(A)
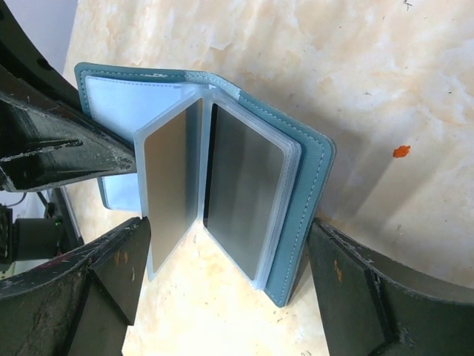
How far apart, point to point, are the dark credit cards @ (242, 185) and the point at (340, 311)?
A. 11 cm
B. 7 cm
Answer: B
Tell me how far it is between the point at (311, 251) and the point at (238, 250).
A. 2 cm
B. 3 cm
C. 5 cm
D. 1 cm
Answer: C
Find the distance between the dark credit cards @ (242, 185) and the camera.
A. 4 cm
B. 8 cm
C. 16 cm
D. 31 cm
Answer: C
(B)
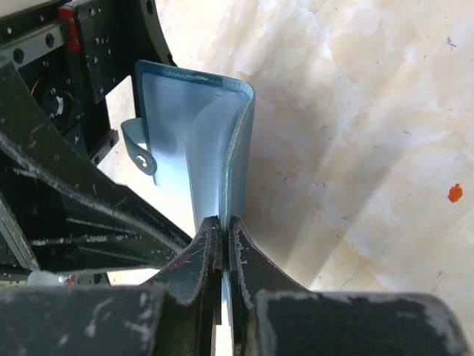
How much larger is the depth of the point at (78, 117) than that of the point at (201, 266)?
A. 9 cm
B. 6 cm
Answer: A
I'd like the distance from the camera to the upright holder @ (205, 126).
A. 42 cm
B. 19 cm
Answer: B
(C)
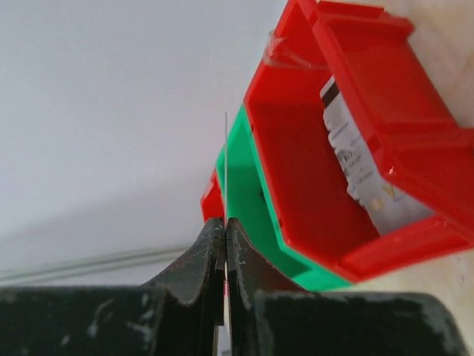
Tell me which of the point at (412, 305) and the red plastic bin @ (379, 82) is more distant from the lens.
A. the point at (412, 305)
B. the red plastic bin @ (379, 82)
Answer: B
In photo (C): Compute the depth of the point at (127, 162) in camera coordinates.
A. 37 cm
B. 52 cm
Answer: B
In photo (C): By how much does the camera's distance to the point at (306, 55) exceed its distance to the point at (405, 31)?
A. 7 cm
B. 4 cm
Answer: B
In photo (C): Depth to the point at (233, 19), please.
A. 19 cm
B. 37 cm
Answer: B
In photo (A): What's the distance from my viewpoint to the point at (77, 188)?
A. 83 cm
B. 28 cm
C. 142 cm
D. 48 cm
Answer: D
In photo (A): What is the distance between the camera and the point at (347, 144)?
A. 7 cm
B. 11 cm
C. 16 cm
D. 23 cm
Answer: C
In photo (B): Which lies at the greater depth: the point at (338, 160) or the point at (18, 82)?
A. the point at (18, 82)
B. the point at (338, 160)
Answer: B
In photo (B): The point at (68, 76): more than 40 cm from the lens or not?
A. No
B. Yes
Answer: A
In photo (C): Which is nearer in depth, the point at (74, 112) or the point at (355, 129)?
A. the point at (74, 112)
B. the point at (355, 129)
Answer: B
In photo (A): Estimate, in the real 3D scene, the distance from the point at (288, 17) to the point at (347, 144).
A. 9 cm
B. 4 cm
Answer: A
